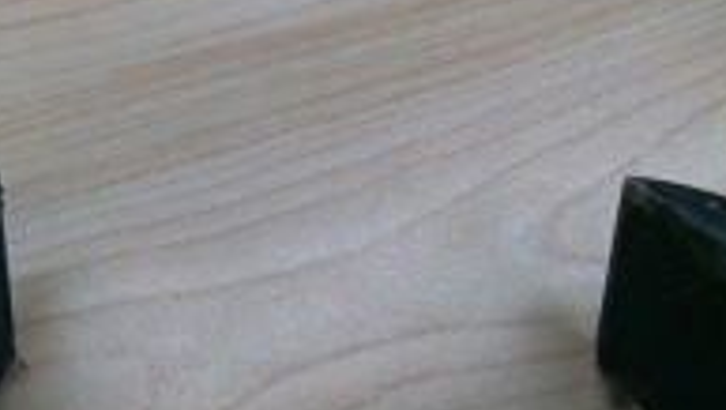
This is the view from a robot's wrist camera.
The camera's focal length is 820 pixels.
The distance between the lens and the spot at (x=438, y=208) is 4.6 inches.
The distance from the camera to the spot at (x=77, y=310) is 4.1 inches.
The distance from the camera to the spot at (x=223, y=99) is 4.8 inches.
